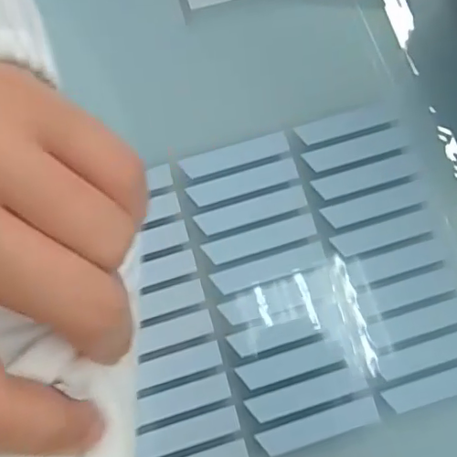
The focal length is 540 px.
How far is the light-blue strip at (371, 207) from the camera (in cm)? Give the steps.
Edge pixels: (326, 219), (420, 191)
True span ≈ 3.8 cm
Span in pixels = √((420 - 326)² + (219 - 191)²) = 98 px
Depth = focal length · true span / span in pixels = 540 · 3.8 / 98 = 20.9 cm
